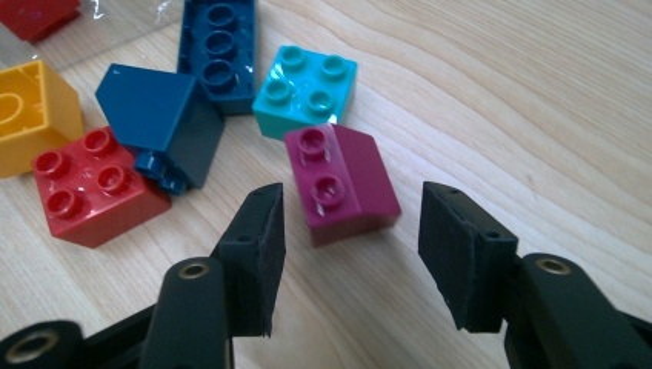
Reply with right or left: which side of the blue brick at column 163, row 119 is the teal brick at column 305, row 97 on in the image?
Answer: right
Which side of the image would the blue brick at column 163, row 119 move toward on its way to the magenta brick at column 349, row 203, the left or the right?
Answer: right
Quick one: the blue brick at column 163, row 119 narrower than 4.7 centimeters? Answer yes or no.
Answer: yes
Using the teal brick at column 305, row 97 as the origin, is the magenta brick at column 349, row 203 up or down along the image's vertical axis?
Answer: down
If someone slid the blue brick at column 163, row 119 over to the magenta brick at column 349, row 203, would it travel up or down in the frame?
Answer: down
